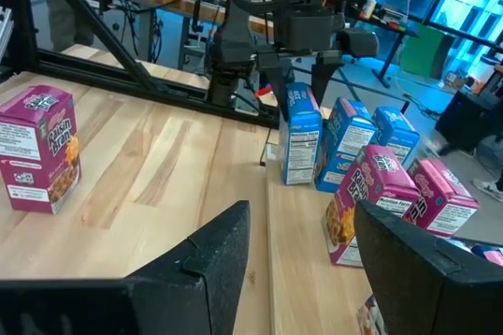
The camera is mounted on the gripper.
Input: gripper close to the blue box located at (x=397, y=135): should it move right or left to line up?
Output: right
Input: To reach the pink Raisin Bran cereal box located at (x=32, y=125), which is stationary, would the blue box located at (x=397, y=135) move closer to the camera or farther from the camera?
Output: closer
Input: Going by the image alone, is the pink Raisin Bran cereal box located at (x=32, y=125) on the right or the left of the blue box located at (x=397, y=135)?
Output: left
